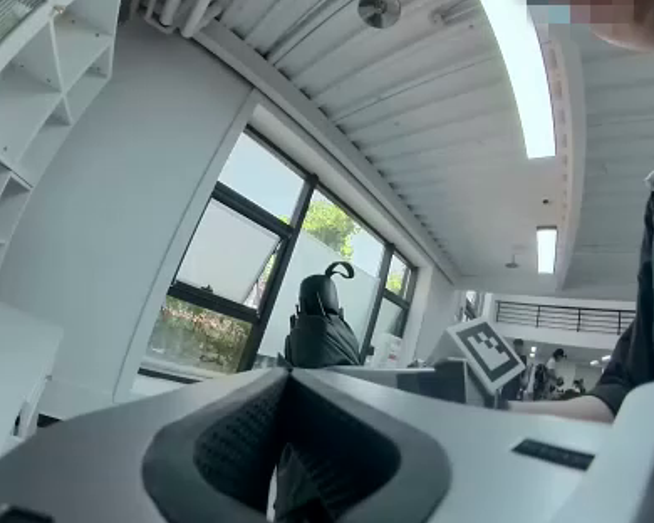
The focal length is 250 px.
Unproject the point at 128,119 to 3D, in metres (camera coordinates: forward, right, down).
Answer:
(1.032, -1.095, -0.805)

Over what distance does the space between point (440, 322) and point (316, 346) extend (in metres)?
4.488

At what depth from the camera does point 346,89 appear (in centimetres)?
177.7

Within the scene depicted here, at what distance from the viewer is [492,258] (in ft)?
12.146

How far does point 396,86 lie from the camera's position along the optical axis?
163.5cm

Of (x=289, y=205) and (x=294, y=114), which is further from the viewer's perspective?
(x=289, y=205)

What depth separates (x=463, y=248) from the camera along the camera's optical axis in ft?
12.192

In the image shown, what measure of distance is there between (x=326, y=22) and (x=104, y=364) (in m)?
2.464

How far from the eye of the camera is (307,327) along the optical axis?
232mm

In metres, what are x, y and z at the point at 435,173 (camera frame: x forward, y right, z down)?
(2.437, 1.111, -0.873)

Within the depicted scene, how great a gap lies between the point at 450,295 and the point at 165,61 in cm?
497.6

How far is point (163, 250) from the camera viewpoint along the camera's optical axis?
50.00 inches

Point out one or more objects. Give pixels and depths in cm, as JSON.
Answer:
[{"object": "umbrella", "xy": [322, 322], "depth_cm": 23.4}]

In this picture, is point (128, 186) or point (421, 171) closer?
point (128, 186)

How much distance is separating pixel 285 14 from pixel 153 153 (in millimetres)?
1263

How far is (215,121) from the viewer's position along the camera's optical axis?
1.453 m

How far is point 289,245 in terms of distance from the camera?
90.97 inches

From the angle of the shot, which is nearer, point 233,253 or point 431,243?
point 233,253
